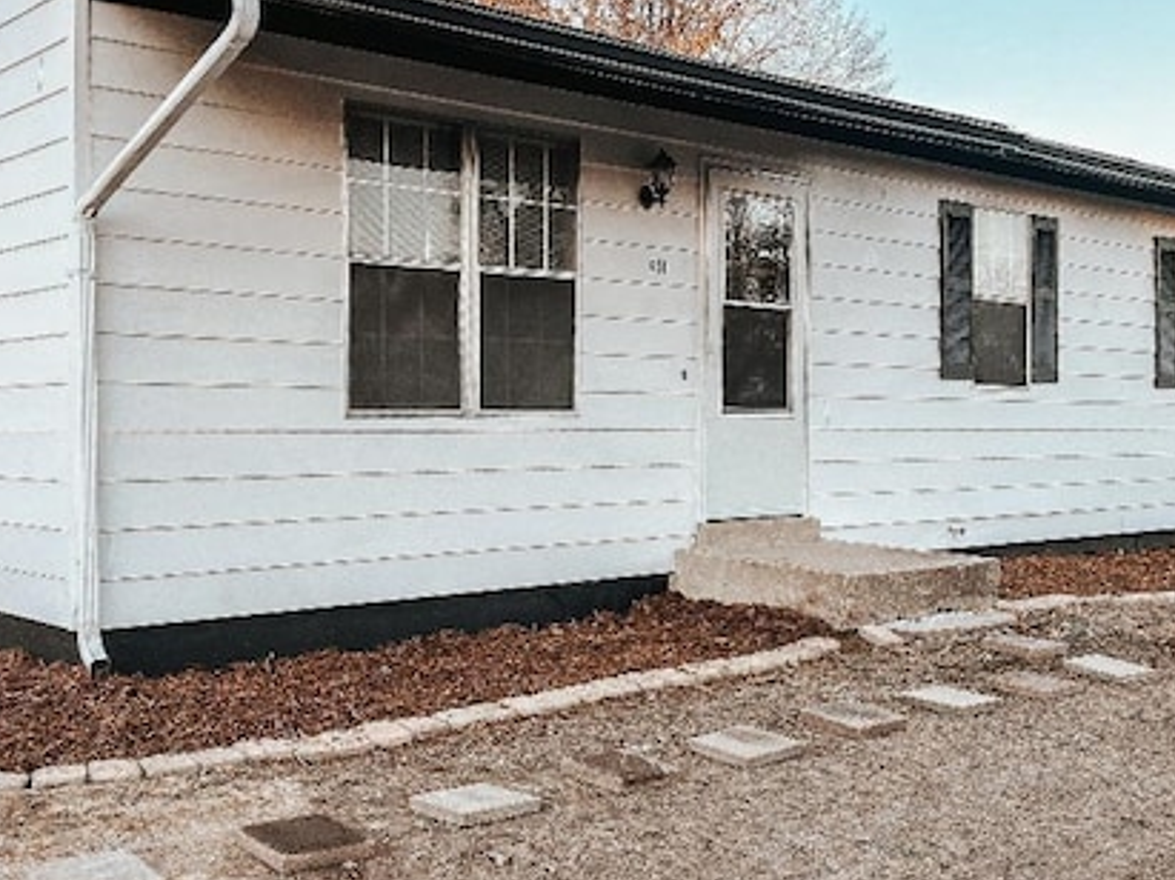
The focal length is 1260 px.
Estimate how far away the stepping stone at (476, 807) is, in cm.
332.4
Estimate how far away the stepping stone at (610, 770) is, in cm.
365.6
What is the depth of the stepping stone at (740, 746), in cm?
391.8
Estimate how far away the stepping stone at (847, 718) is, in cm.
422.3
